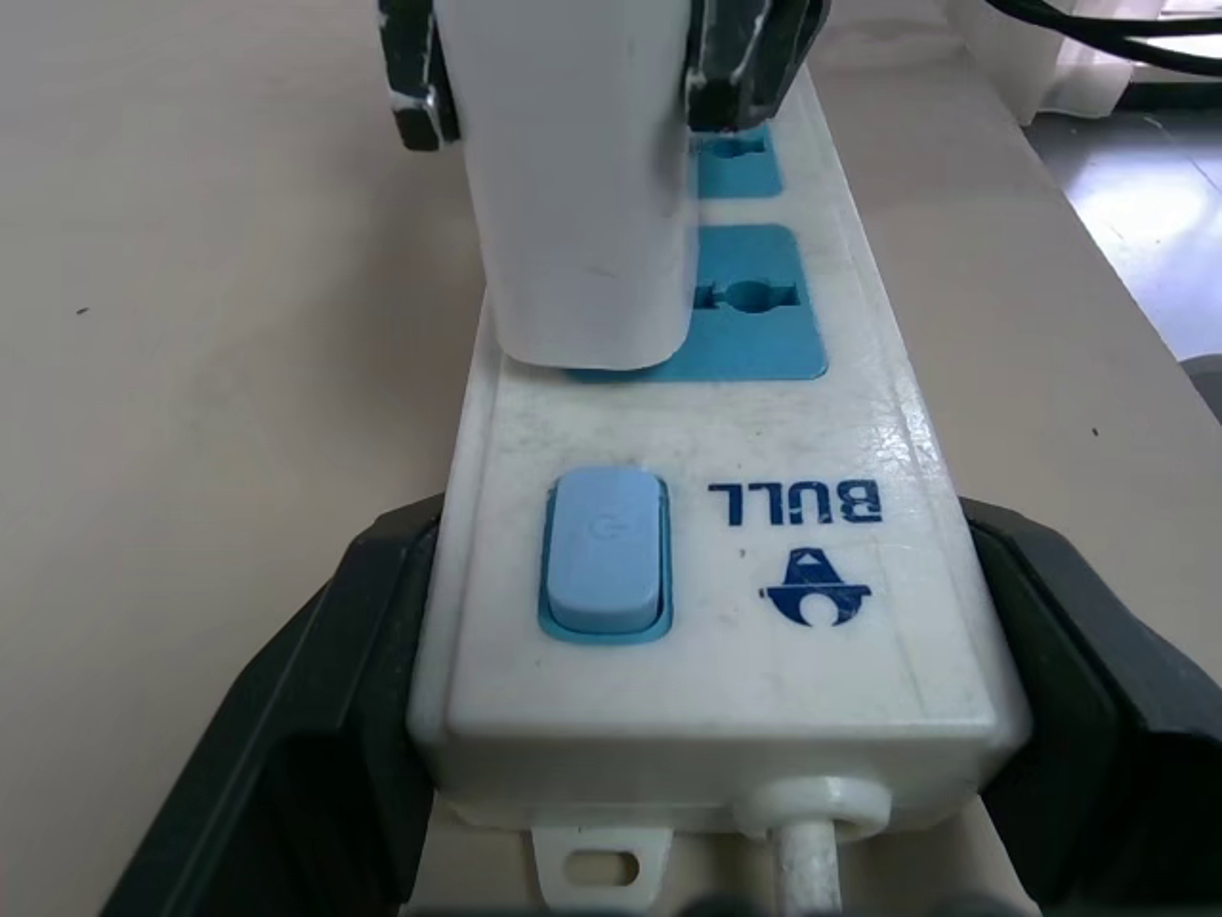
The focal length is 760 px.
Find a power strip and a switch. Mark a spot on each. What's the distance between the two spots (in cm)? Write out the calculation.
Power strip: at (825, 679), depth ≈ 7.0 cm
Switch: at (604, 583), depth ≈ 7.3 cm
Offset across the image ≈ 2.2 cm
Depth offset = 7.3 − 7.0 = 0.3 cm
Distance = √(offset across the image² + depth offset²) = √(2.2² + 0.3²) = 2.2 cm
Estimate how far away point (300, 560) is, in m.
0.111
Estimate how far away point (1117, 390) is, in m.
0.130
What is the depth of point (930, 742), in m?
0.067
